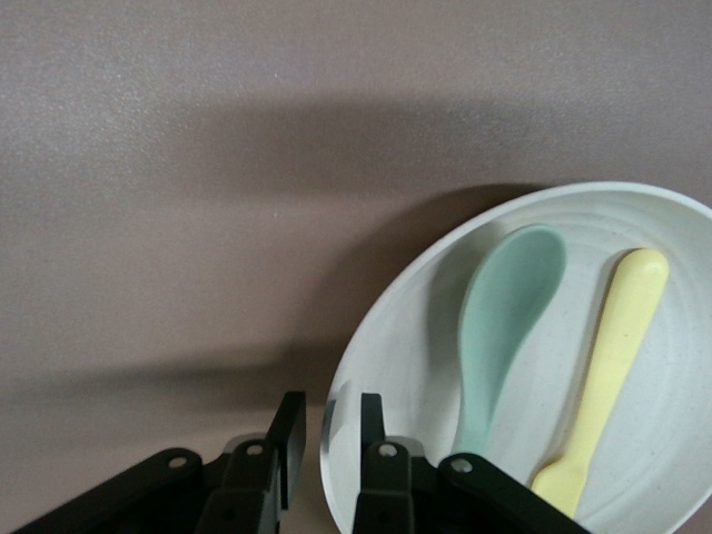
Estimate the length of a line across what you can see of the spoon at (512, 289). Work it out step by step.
Actual span ≈ 7.6 cm
Edges: (460, 406), (541, 227)
Span in the image = sqrt((541 - 460)^2 + (406 - 227)^2) = 196 px
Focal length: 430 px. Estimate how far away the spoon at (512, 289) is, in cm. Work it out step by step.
Distance from the camera = focal length * actual span / span in the image = 430 * 7.6 / 196 = 16.7 cm
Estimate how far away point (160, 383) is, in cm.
16.6
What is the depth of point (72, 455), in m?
0.168
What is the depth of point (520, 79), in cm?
15.6
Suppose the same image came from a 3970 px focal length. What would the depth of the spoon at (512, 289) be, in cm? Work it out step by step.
Distance from the camera = focal length * actual span / span in the image = 3970 * 7.6 / 196 = 153.9 cm
